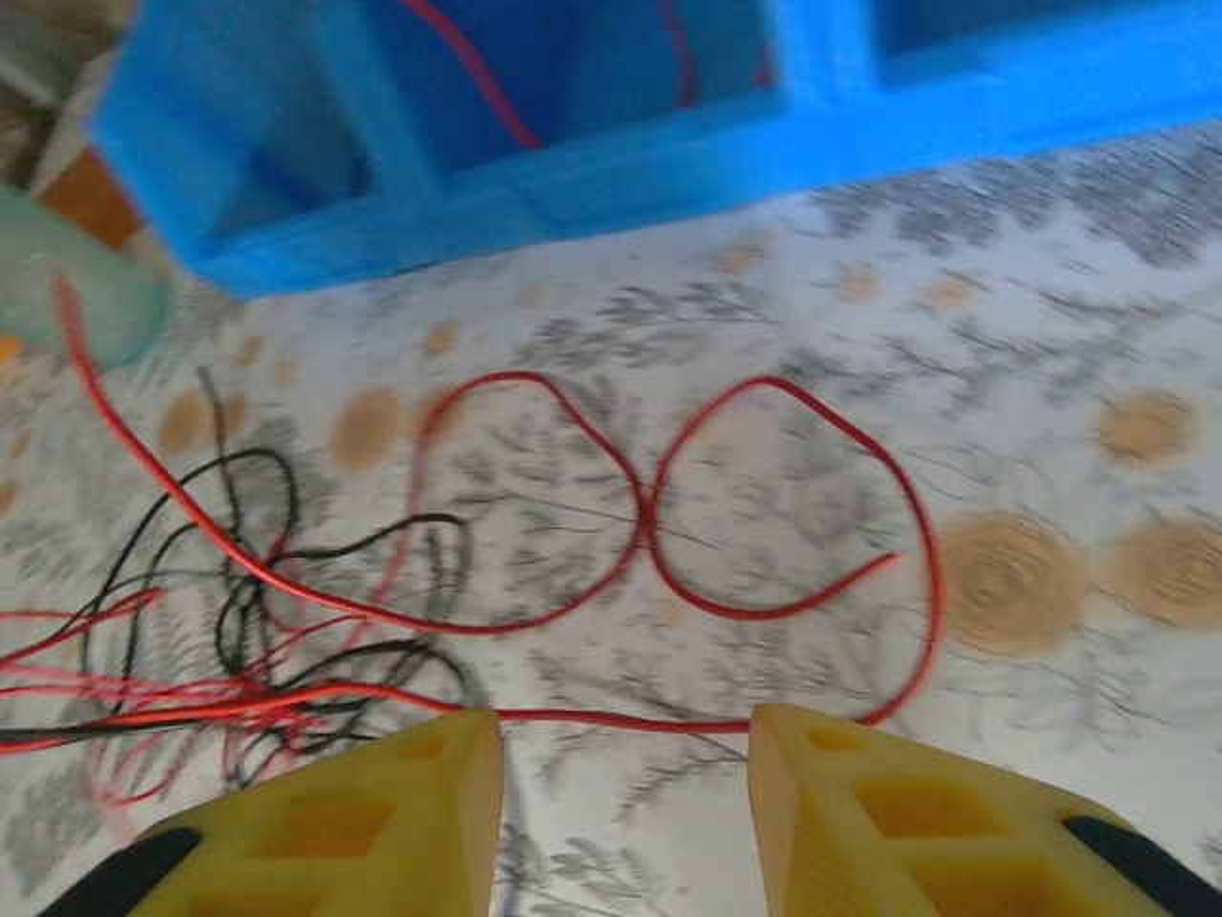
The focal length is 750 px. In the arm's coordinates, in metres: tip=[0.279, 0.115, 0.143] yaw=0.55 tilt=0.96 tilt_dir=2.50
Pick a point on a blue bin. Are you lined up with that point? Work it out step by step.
Blue bin: at (308, 144)
Going straight down, the gripper lands at: (851, 766)
Offset right in the image: about -0.237 m
Offset up in the image: about 0.315 m
Image right, in the arm's axes = (cos(yaw), sin(yaw)) = (cos(0.55), sin(0.55)) = (0.853, 0.523)
Image up, in the arm's axes = (-sin(yaw), cos(yaw)) = (-0.523, 0.853)
Move = offset right * image right + offset up * image up = -0.237 * (0.853, 0.523) + 0.315 * (-0.523, 0.853) = (-0.367, 0.145) m
New position = tip + move = (0.279, 0.115) + (-0.367, 0.145) = (-0.088, 0.260) m
Length of the move = sqrt((-0.367)^2 + 0.145^2) = 0.395 m
Lined up (within 0.02 m)? 0.395 >= 0.02, so no
